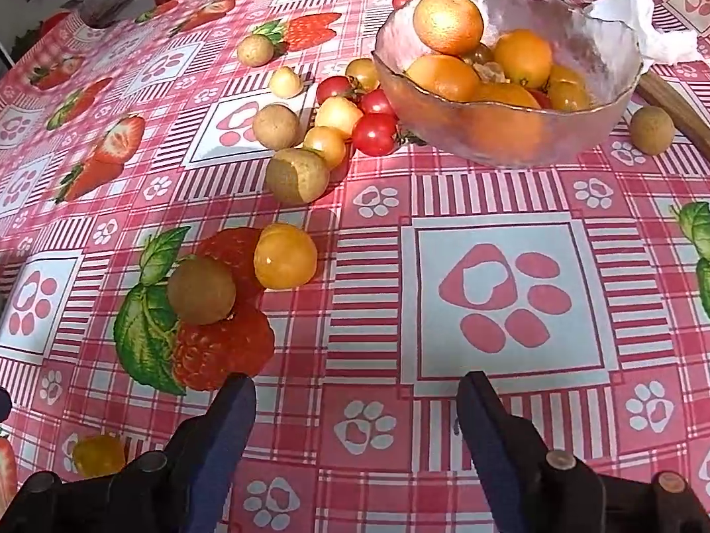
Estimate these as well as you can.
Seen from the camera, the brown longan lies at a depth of 0.142 m.
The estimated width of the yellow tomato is 0.024 m.
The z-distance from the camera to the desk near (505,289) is 0.140 m.
